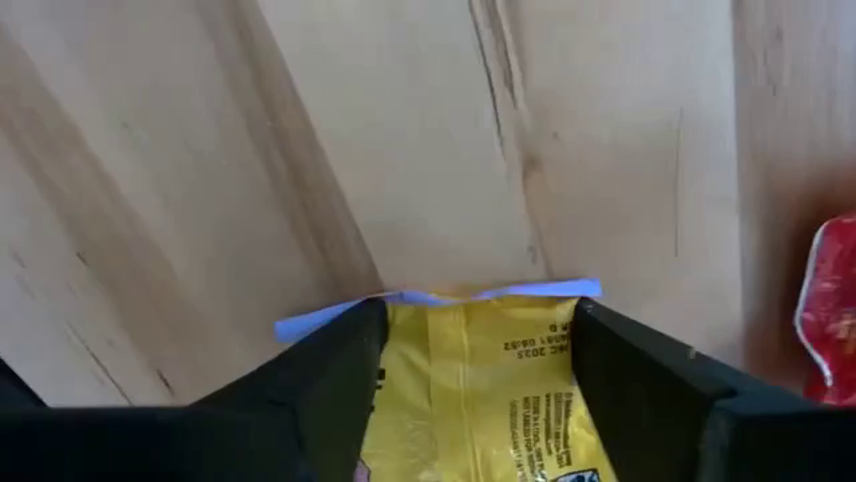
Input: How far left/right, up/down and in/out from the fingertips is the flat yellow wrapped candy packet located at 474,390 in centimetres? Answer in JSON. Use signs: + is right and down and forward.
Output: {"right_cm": -0.2, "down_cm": 0.9, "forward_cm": -1.6}
